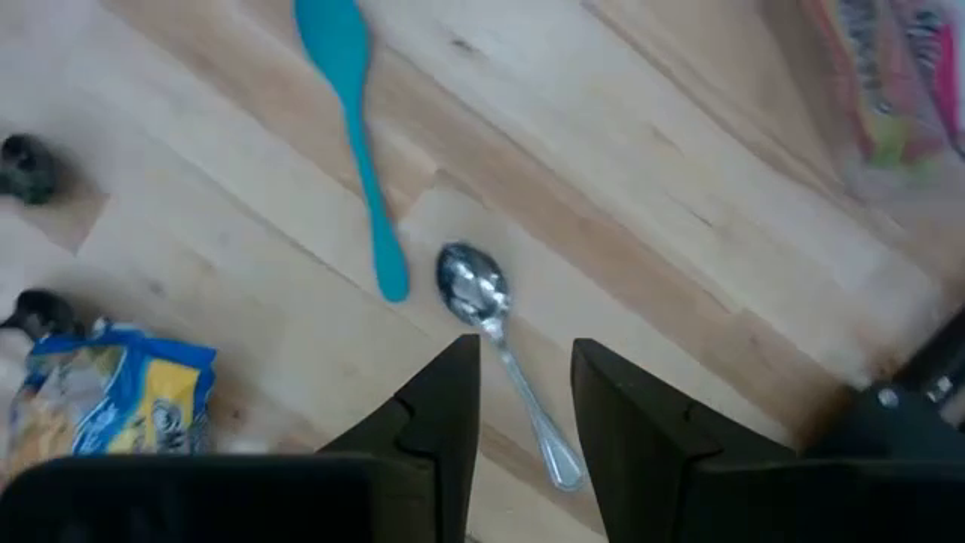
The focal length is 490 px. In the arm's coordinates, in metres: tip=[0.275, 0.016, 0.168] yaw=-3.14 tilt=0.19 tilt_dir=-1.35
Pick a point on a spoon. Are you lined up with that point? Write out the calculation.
Spoon: pixel (471, 279)
Where the gripper would land: (513, 251)
Gap right in the image: about -0.024 m
Gap up in the image: about -0.013 m
Image right, in the arm's axes = (cos(yaw), sin(yaw)) = (cos(-3.14), sin(-3.14)) = (-1.000, -0.002)
Image up, in the arm's axes = (-sin(yaw), cos(yaw)) = (0.002, -1.000)
Move = gap right * image right + gap up * image up = -0.024 * (-1.000, -0.002) + (-0.013) * (0.002, -1.000) = (0.024, 0.013) m
Target = tip + move = (0.275, 0.016) + (0.024, 0.013) = (0.299, 0.029) m
Length of the move = sqrt(0.024^2 + 0.013^2) = 0.027 m
Lined up (within 0.02 m)? 0.027 >= 0.02, so no
